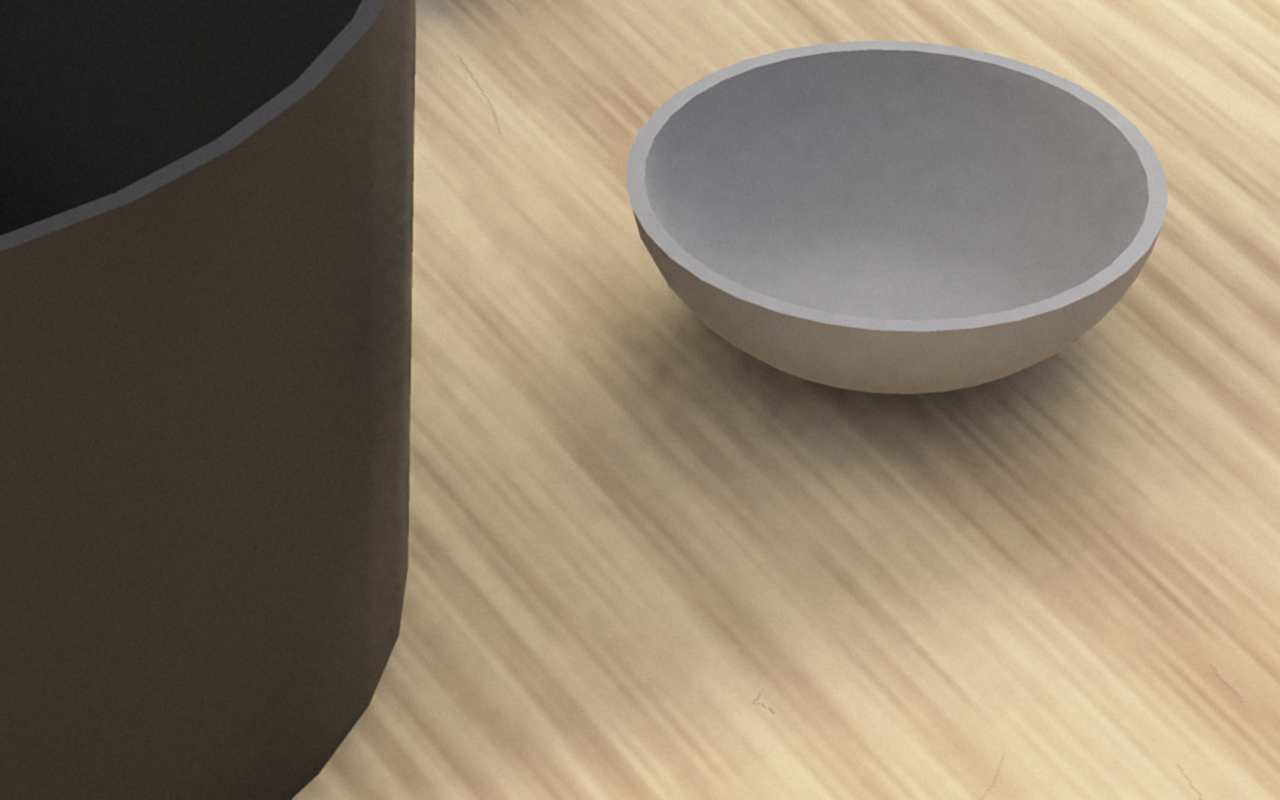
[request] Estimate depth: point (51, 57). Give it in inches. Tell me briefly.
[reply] Somewhere near 28.8 inches.
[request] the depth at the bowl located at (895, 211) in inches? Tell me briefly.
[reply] Looks like 29.9 inches.
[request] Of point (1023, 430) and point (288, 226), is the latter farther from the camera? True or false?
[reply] False
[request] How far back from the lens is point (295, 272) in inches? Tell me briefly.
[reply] Somewhere near 23.3 inches.
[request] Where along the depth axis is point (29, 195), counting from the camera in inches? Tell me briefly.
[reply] 29.4 inches, roughly.
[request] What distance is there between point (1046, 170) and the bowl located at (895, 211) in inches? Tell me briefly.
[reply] About 1.0 inches.
